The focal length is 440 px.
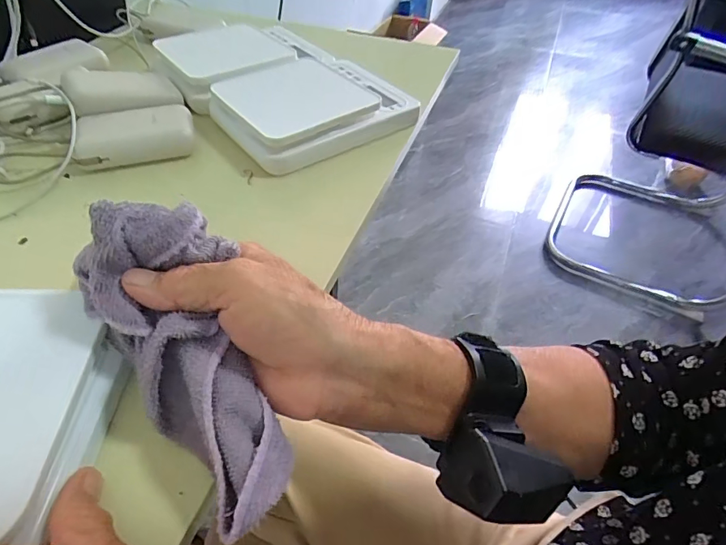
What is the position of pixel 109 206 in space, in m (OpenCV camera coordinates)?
(-0.118, -0.031, 0.198)

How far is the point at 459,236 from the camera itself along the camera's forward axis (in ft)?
4.702

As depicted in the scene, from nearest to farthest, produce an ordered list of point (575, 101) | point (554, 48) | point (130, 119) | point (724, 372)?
point (724, 372)
point (130, 119)
point (575, 101)
point (554, 48)

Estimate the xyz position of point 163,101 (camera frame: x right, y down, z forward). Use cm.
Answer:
(-20.1, -17.2, 43.1)

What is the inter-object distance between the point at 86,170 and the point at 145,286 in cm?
23.5

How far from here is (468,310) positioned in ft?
3.991

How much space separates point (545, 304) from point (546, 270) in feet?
0.464

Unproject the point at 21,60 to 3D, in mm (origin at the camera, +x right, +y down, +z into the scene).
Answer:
(-387, -240, 473)

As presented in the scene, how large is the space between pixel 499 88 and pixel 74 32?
2.104 meters

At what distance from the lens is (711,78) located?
1.072 m

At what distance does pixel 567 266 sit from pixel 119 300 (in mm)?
1404

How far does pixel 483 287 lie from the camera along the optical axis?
4.264 feet

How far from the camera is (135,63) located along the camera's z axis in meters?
0.537

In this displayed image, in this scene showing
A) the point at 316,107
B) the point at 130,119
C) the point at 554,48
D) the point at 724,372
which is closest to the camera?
the point at 724,372

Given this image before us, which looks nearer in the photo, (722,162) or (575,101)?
(722,162)

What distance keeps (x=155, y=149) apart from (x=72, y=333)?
0.216 m

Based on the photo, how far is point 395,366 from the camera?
20.8cm

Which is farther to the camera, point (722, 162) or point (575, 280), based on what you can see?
point (575, 280)

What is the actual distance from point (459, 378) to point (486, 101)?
6.966 ft

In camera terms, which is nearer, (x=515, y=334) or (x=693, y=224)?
(x=515, y=334)

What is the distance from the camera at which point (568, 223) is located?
150.2 cm

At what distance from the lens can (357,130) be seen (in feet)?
1.340

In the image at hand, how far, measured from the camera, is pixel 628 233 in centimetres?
150.1
